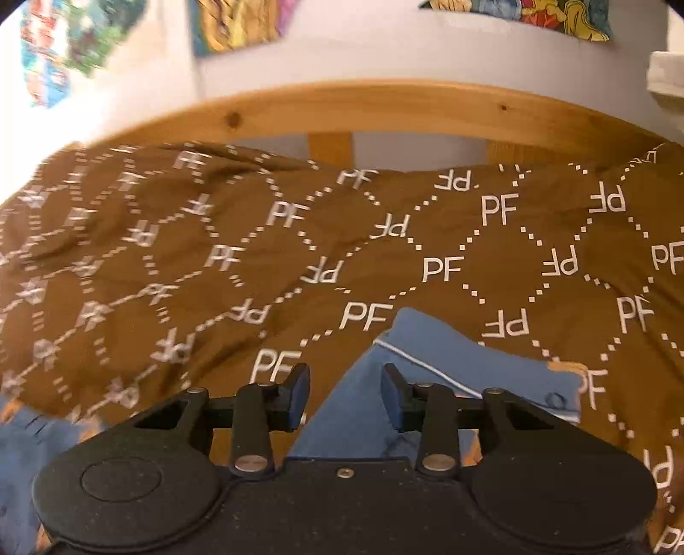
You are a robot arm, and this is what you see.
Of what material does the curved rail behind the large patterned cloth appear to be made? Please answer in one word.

Wood

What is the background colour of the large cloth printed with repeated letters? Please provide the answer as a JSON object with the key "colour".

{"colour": "brown"}

What's the camera depth reading for the wooden bed rail at pixel (364, 111), in centimetres?

About 28.5cm

Please estimate how far the wooden bed rail at pixel (364, 111) lies from the surface at (337, 192). (in centimetres)

About 9.1cm

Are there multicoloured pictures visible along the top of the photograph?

Yes, there are.

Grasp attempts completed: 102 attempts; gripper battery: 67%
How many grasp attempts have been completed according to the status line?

102 attempts

